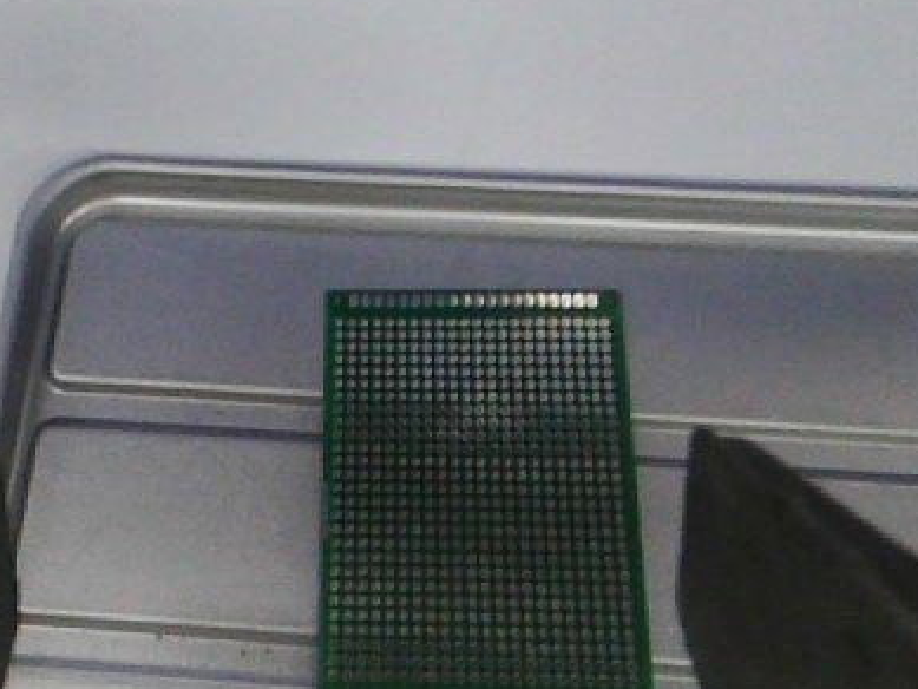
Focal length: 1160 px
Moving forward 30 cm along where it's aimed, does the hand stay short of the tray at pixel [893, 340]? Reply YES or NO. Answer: NO
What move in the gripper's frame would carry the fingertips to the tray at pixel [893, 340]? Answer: 10.9 cm to the right, then 3.3 cm down, then 11.2 cm forward
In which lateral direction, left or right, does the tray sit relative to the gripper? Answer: Right
